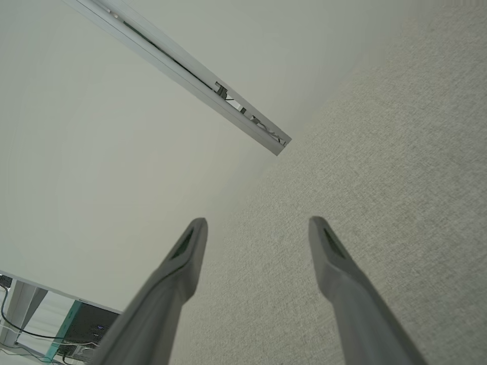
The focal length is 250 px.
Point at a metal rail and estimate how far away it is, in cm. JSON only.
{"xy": [194, 81], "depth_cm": 62.6}
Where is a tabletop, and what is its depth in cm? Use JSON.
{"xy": [438, 178], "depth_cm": 16.6}
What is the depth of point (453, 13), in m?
0.244
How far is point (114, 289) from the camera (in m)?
0.992
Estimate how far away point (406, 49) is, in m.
0.280
